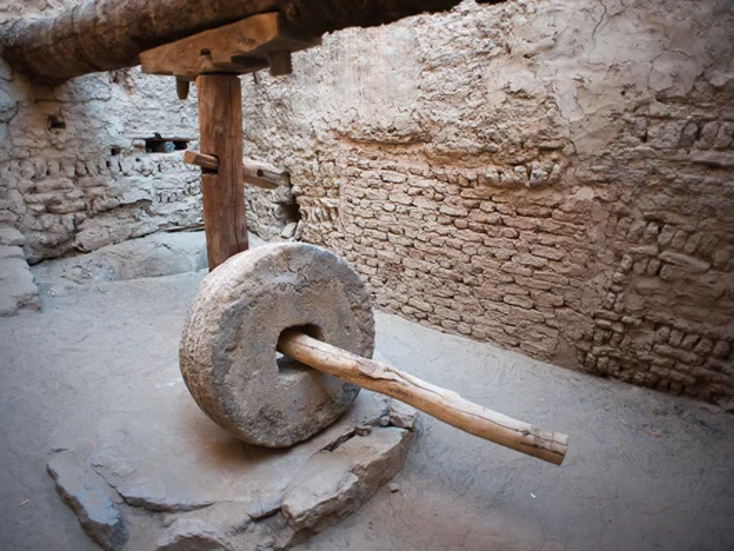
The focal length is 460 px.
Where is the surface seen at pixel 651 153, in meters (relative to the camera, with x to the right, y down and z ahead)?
(2.16, -0.92, 3.50)

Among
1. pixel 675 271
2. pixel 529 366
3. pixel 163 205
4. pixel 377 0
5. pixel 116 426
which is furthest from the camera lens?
pixel 163 205

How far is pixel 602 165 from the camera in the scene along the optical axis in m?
3.73

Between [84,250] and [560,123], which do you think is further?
[84,250]

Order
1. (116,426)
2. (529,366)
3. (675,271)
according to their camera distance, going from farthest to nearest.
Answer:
(529,366) > (675,271) > (116,426)

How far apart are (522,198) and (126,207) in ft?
16.4

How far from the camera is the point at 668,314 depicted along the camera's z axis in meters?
3.70

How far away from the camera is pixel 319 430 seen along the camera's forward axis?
9.61 ft

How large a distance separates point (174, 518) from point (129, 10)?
3601 millimetres

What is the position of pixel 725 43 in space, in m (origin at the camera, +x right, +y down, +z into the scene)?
(2.42, -1.57, 3.13)

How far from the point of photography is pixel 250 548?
229cm

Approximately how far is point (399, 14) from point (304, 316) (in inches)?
70.7

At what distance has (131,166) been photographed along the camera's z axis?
5.95 meters

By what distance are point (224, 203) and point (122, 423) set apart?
72.1 inches

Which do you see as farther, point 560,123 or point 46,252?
point 46,252

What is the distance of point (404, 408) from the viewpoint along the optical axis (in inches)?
130

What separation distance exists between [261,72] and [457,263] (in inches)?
150

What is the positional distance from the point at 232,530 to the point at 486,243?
327 cm

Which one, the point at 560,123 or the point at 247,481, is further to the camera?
the point at 560,123

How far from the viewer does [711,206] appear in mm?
3373

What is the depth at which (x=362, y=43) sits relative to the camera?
4996 mm

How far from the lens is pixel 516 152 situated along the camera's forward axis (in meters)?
4.11

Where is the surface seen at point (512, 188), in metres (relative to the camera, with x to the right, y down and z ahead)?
(1.33, -0.80, 4.21)
